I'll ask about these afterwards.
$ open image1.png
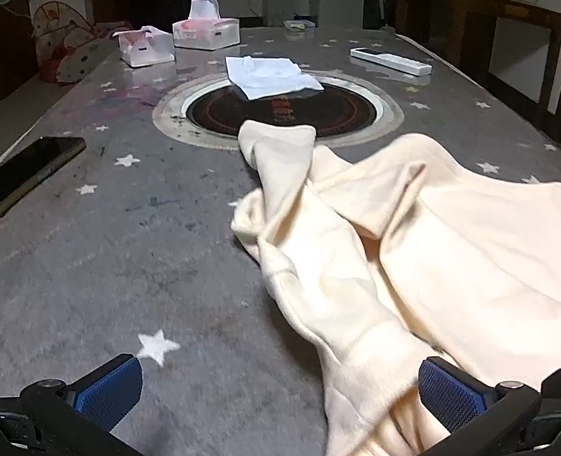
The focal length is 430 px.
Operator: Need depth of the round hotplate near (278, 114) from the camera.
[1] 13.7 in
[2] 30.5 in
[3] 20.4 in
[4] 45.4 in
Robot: 3
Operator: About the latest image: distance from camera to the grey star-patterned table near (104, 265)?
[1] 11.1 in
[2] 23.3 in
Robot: 1
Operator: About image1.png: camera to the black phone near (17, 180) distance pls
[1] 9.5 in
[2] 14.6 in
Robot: 2
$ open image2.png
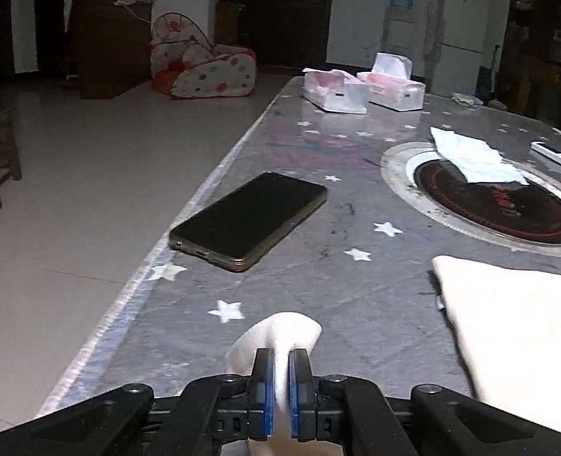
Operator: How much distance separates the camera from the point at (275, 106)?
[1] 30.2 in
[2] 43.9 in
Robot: 1
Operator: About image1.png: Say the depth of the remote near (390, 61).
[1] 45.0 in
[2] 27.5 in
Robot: 2
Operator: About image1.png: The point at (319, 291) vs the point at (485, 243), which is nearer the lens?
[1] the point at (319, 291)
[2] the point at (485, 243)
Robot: 1
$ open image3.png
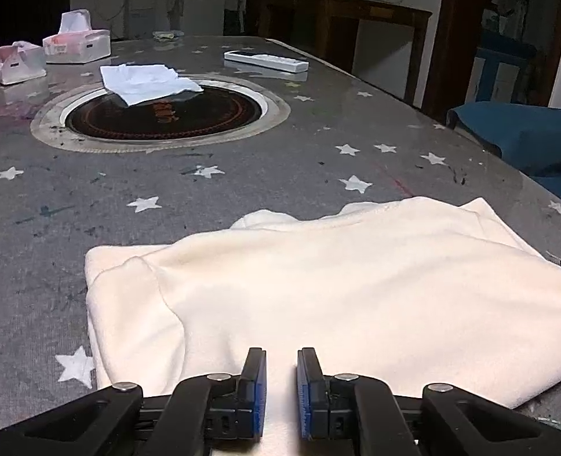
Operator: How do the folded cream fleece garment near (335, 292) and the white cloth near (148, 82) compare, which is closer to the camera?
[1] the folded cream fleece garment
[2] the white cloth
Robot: 1
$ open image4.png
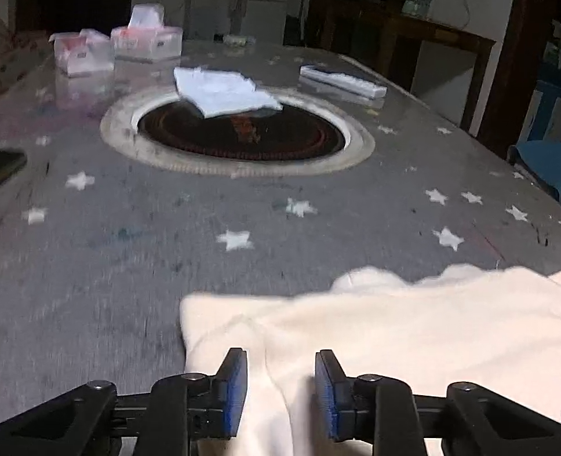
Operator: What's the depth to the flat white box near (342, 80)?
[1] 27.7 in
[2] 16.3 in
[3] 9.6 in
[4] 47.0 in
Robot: 1
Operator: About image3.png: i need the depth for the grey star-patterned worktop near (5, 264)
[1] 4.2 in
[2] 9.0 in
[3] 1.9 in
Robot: 2
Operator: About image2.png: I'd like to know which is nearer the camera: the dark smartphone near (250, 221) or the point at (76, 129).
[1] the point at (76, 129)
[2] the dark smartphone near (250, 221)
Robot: 2
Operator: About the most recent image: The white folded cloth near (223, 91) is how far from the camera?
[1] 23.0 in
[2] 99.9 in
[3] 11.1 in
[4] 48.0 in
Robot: 1
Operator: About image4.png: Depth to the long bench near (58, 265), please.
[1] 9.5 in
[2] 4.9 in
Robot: 1
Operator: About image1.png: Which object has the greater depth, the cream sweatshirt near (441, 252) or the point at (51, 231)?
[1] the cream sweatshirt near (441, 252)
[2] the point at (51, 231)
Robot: 2
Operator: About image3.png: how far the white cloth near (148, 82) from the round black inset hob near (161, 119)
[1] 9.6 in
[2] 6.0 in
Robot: 2
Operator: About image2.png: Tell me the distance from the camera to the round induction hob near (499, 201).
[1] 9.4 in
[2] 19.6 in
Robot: 2
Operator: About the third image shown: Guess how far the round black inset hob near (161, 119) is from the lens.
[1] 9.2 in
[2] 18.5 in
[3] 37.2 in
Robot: 2
